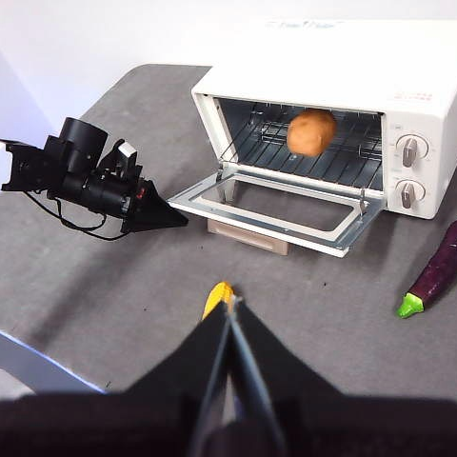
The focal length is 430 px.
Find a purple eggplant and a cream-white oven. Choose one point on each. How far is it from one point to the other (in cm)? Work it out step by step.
Purple eggplant: at (444, 265), depth ≈ 54.0 cm
Cream-white oven: at (350, 56), depth ≈ 58.7 cm
Difference across the image ≈ 29.9 cm
Depth difference = 58.7 − 54.0 = 4.7 cm
Straight-line distance = √(difference across the image² + depth difference²) = √(29.9² + 4.7²) = 30.3 cm
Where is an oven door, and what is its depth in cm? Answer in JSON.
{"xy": [274, 205], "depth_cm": 72.9}
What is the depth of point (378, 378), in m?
0.51
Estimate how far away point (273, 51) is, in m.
0.65
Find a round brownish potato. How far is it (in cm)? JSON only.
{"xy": [310, 131], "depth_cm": 60.7}
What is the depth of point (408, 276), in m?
0.58
